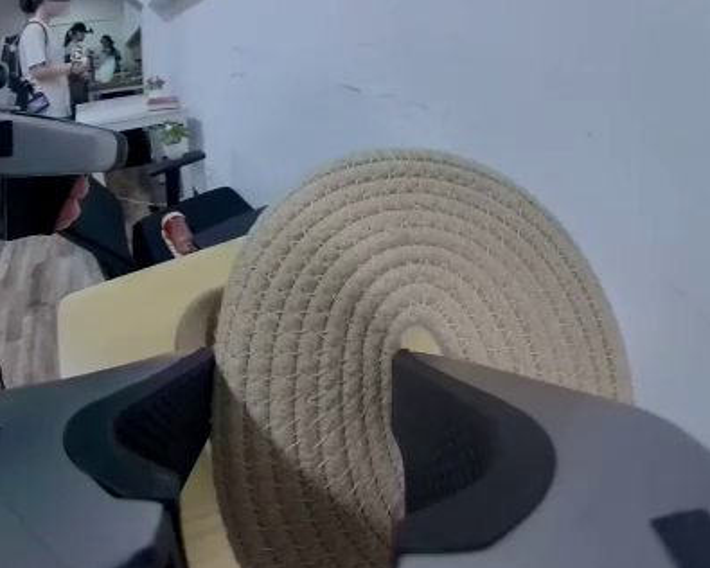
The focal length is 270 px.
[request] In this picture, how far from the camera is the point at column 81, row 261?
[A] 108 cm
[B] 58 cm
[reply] A
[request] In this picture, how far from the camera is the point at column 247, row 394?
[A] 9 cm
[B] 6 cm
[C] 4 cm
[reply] A
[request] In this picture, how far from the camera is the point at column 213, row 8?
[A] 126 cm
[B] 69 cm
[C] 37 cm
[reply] B
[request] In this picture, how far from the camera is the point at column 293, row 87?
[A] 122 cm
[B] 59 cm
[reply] B
